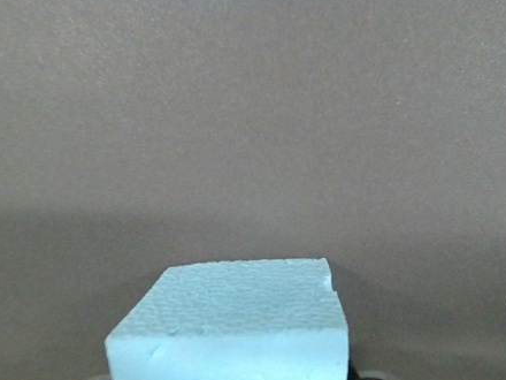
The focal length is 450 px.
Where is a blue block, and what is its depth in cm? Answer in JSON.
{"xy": [234, 328], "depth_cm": 10.6}
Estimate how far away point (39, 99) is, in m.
0.157
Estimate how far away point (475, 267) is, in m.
0.155
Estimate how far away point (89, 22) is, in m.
0.152
